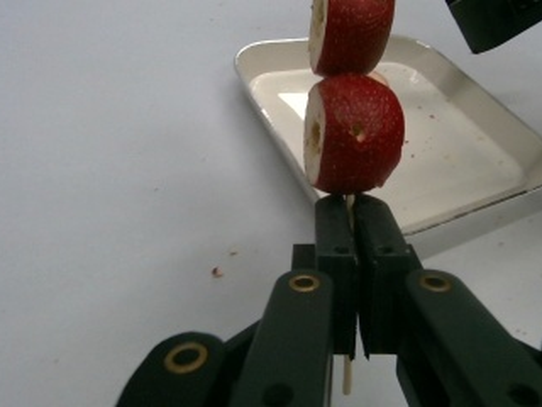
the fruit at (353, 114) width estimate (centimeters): 2.7
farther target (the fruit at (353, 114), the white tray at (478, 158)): white tray
